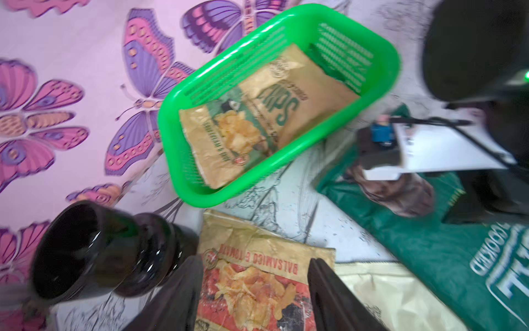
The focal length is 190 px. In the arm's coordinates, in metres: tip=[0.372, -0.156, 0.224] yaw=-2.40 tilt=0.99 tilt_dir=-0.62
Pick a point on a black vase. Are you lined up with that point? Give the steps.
Black vase: pixel (103, 251)
Spot straight below the gripper: (299, 267)
Gap right in the picture ≈ -0.167 m
Gap up in the picture ≈ 0.013 m
Picture right, in the arm's axes = (cos(yaw), sin(yaw)) = (cos(-2.40), sin(-2.40)) = (-0.737, -0.675)
Picture up, in the arm's axes = (-sin(yaw), cos(yaw)) = (0.675, -0.737)
Move = gap right · picture right + gap up · picture up = -0.167 · (-0.737, -0.675) + 0.013 · (0.675, -0.737) = (0.132, 0.103) m
Target = tip + move = (0.372, -0.156) + (0.132, 0.103) = (0.504, -0.053) m
Distance to move = √(0.132² + 0.103²) = 0.167 m
Lined up (within 0.02 m)? 0.167 ≥ 0.02, so no
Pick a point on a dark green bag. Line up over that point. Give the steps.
Dark green bag: pixel (469, 261)
Spot straight below the gripper: (299, 267)
Gap right in the picture ≈ 0.180 m
Gap up in the picture ≈ 0.004 m
Picture right, in the arm's axes = (cos(yaw), sin(yaw)) = (cos(-2.40), sin(-2.40)) = (-0.737, -0.675)
Picture up, in the arm's axes = (-sin(yaw), cos(yaw)) = (0.675, -0.737)
Move = gap right · picture right + gap up · picture up = 0.180 · (-0.737, -0.675) + 0.004 · (0.675, -0.737) = (-0.130, -0.124) m
Target = tip + move = (0.372, -0.156) + (-0.130, -0.124) = (0.242, -0.280) m
Distance to move = √((-0.130)² + (-0.124)²) = 0.180 m
Already lined up (within 0.02 m)? 0.180 ≥ 0.02, so no
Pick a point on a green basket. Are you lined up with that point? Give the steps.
Green basket: pixel (357, 53)
Spot straight below the gripper: (299, 267)
Gap right in the picture ≈ 0.129 m
Gap up in the picture ≈ 0.278 m
Picture right, in the arm's axes = (cos(yaw), sin(yaw)) = (cos(-2.40), sin(-2.40)) = (-0.737, -0.675)
Picture up, in the arm's axes = (-sin(yaw), cos(yaw)) = (0.675, -0.737)
Move = gap right · picture right + gap up · picture up = 0.129 · (-0.737, -0.675) + 0.278 · (0.675, -0.737) = (0.093, -0.292) m
Target = tip + move = (0.372, -0.156) + (0.093, -0.292) = (0.465, -0.448) m
Distance to move = √(0.093² + (-0.292)²) = 0.306 m
Lined up (within 0.02 m)? 0.306 ≥ 0.02, so no
